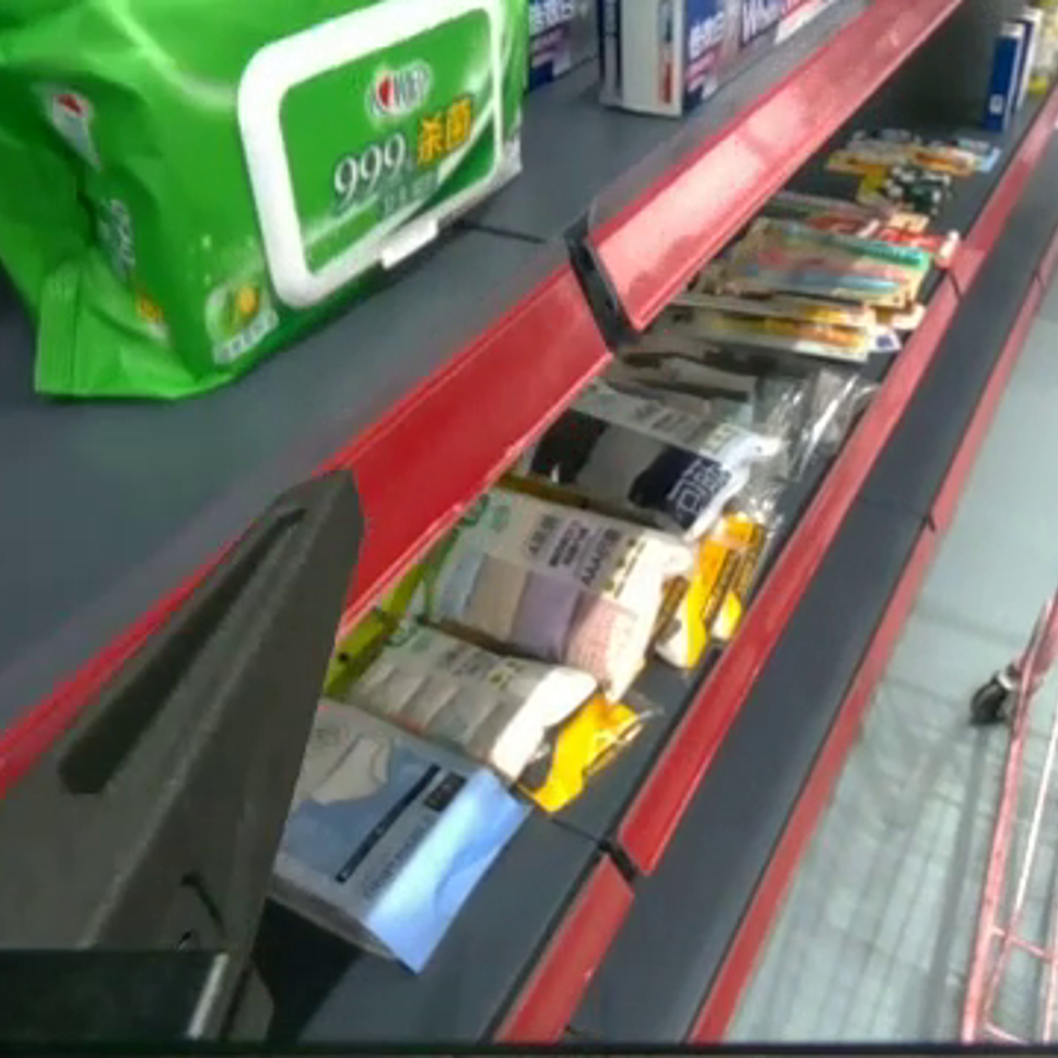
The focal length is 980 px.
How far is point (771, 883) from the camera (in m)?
1.043
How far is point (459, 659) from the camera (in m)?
0.713
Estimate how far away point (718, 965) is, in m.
0.961
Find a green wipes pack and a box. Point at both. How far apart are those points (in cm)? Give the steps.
Green wipes pack: pixel (224, 151), depth: about 25.7 cm
Box: pixel (407, 821), depth: about 60.5 cm
Gap in the image plane: about 27.7 cm
Depth gap = 60.5 - 25.7 = 34.8 cm
Distance = sqrt(gap in the image plane^2 + depth gap^2) = sqrt(27.7^2 + 34.8^2) = 44.5 cm
